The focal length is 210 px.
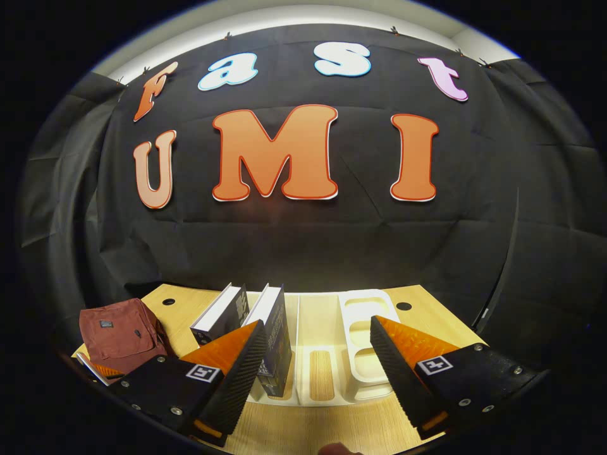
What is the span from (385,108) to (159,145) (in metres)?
0.717

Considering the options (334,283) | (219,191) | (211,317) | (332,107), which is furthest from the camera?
(334,283)

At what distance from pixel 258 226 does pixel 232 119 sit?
35.9cm

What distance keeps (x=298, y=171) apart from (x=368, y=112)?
0.897 ft

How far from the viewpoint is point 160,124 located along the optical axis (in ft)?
1.599

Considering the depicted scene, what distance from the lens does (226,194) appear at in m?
0.531

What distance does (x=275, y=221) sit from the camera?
1.812ft

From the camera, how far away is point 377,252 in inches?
22.83

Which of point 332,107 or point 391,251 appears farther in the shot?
point 391,251

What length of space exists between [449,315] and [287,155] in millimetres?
689

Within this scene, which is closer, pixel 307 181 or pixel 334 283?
pixel 307 181

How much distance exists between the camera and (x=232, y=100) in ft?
1.509

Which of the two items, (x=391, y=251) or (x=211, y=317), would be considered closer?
(x=211, y=317)

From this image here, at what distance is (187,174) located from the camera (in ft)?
1.730

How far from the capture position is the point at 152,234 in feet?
2.044

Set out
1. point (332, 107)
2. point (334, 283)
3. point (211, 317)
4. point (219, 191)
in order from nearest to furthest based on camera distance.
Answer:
point (211, 317), point (332, 107), point (219, 191), point (334, 283)

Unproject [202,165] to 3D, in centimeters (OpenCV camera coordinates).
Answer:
(-29.3, -20.4, 51.5)

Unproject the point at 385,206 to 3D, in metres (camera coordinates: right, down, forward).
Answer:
(0.222, -0.067, 0.521)

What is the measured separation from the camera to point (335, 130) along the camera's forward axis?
0.460 meters

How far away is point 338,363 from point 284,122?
0.648 m

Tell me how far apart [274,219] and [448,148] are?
57.9 centimetres

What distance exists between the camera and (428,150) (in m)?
0.459

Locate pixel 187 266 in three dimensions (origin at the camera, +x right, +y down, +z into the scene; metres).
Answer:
(-0.419, 0.155, 0.635)
